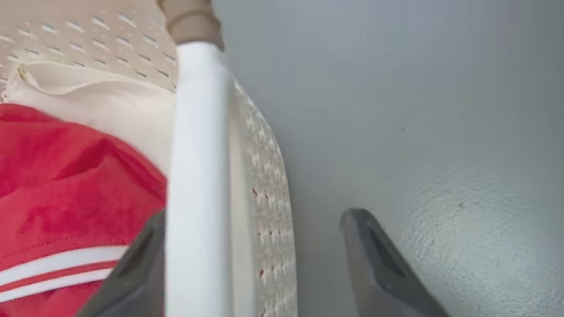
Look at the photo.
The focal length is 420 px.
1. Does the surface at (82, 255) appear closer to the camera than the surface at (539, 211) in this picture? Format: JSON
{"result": true}
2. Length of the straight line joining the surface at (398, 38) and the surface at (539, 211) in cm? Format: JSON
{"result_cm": 11}
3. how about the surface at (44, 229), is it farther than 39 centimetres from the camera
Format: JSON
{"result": false}
